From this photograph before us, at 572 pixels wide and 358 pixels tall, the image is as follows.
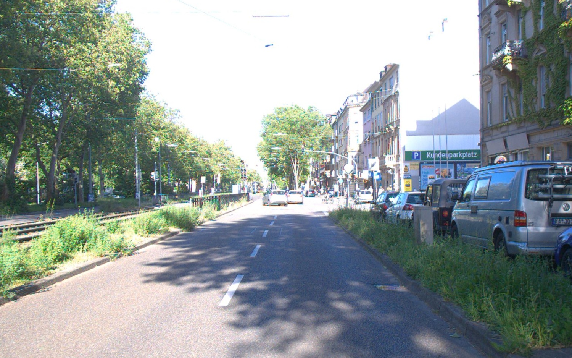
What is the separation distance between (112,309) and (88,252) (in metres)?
5.15

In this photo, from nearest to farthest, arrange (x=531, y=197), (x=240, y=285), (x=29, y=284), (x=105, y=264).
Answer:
(x=29, y=284), (x=240, y=285), (x=531, y=197), (x=105, y=264)

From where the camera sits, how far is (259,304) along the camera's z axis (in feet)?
27.9

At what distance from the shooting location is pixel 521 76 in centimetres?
3129

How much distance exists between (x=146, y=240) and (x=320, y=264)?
6149 millimetres

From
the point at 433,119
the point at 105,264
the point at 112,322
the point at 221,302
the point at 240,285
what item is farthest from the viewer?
the point at 433,119

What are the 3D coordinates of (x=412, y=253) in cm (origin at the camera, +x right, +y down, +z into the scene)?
(245, 138, 1184)

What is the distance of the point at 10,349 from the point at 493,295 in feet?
16.7

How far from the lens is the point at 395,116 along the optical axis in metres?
67.3

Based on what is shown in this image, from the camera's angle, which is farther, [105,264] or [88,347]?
[105,264]

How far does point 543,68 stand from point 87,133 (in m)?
50.9

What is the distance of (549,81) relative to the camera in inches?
1129

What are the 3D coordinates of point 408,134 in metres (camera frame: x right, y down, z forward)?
(12.95, -4.49, 64.68)

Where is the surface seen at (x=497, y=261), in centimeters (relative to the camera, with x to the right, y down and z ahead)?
(309, 115, 890)

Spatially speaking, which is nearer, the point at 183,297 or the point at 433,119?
the point at 183,297

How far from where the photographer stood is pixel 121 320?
7.34 meters

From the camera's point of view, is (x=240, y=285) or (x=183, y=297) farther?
(x=240, y=285)

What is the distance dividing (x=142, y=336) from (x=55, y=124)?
68.1 metres

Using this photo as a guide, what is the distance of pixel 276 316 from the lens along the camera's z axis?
766 cm

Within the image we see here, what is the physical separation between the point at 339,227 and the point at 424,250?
14236mm

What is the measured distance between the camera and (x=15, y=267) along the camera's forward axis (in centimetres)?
839

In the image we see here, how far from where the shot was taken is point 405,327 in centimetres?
709

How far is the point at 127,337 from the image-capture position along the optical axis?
21.4 ft
